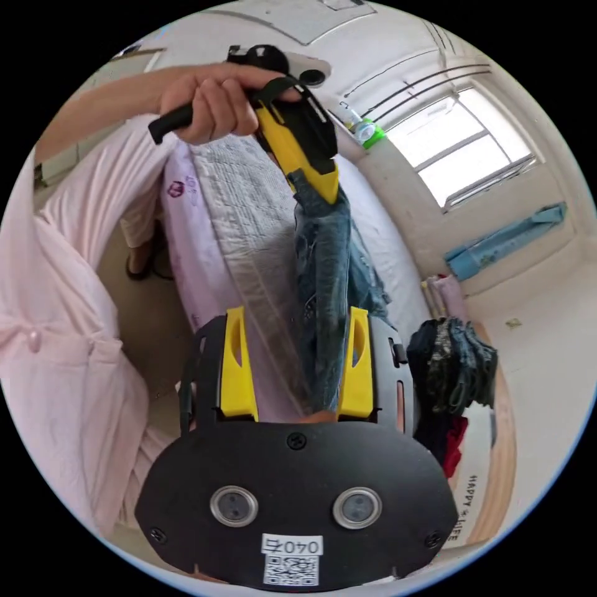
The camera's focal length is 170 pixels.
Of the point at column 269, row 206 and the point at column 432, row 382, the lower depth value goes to the point at column 269, row 206.
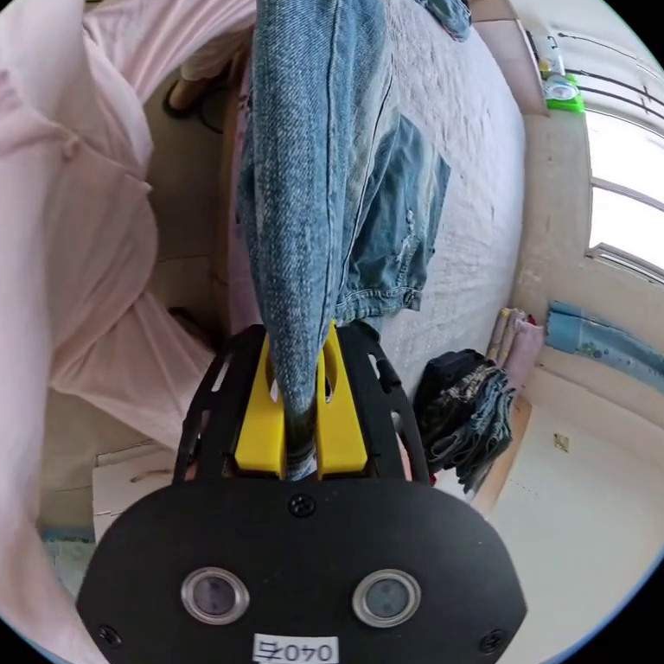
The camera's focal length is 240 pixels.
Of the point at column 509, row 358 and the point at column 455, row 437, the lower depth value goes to the point at column 455, row 437.
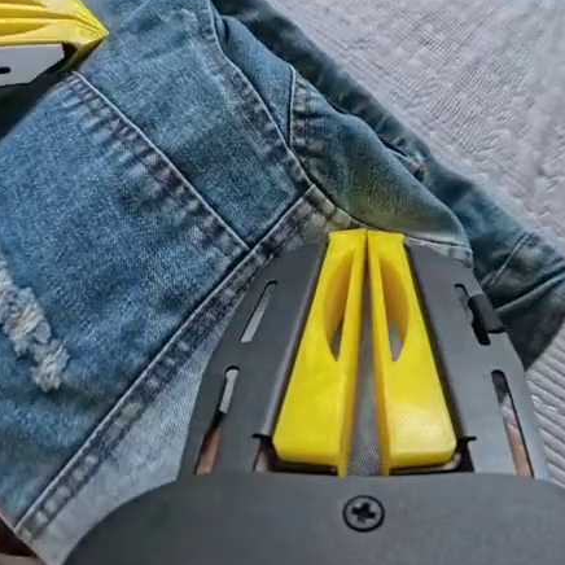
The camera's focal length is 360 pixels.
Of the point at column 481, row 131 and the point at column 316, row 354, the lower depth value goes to the point at column 316, row 354.
